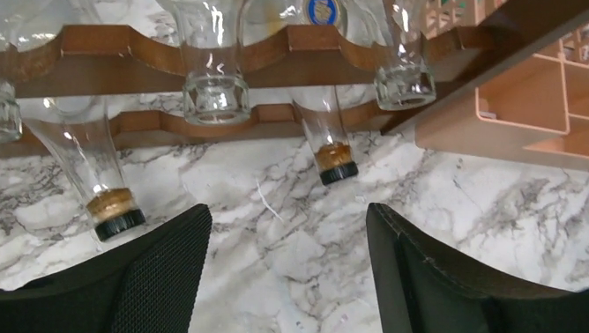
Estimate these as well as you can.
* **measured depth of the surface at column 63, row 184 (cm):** 28.6
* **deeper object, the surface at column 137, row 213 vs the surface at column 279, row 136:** surface at column 279, row 136
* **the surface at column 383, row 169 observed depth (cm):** 34.3
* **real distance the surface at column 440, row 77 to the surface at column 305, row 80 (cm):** 8.7
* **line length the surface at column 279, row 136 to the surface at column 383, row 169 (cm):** 10.0
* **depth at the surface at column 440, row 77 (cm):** 22.9
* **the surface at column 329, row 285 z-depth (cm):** 31.3
